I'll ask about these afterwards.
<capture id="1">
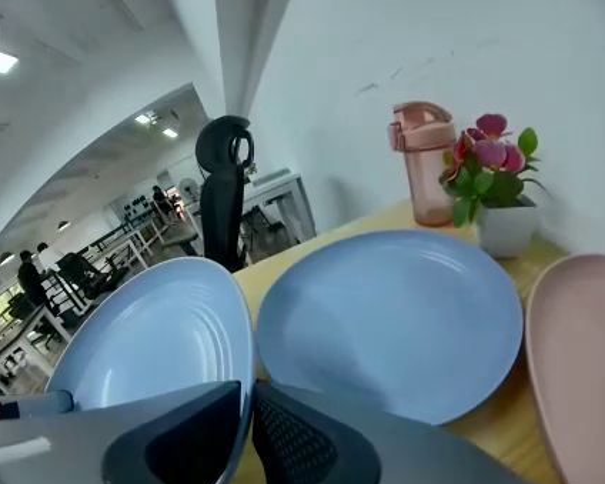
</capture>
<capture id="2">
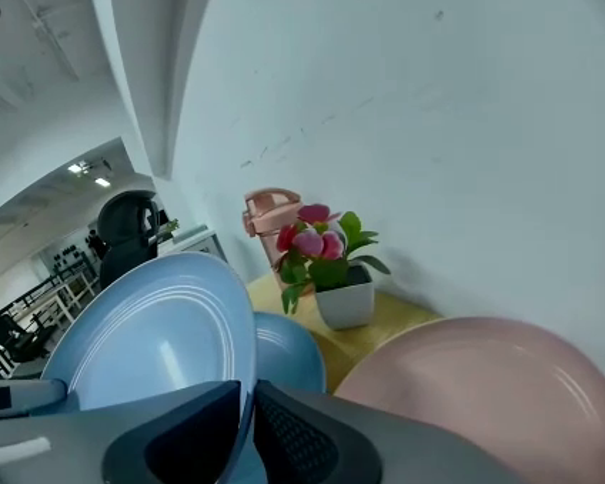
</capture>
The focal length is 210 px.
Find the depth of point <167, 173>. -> 2.041 metres
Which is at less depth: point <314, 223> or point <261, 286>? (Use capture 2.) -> Point <314, 223>
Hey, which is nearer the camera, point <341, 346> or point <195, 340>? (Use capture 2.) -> Point <195, 340>
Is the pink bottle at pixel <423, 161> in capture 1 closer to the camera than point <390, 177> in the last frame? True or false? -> False
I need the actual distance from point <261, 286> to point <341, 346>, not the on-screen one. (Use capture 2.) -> 0.231 metres
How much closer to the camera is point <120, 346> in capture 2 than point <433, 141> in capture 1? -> 0.135 metres
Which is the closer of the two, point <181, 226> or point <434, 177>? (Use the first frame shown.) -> Point <434, 177>
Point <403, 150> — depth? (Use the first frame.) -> 0.305 metres
